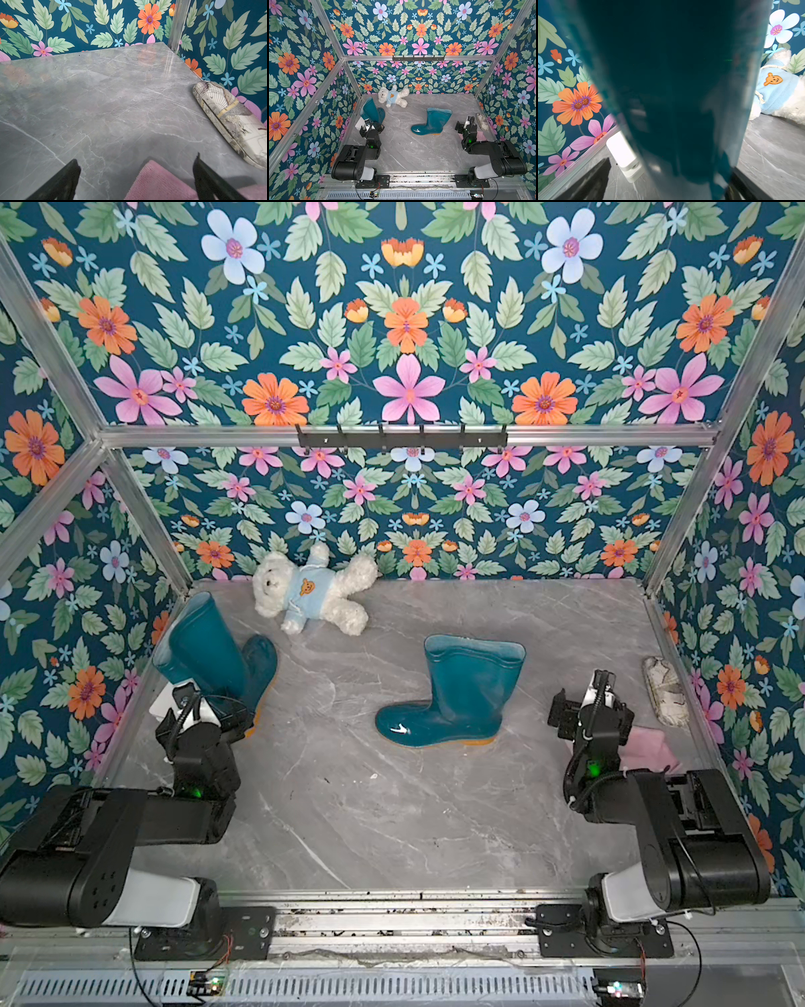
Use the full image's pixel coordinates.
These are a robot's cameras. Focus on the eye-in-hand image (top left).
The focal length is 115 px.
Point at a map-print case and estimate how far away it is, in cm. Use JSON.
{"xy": [240, 127], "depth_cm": 16.8}
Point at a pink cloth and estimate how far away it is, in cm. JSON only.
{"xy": [158, 184], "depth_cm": 15.0}
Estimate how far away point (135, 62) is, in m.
0.354
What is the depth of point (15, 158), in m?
0.173
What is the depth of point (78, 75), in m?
0.311
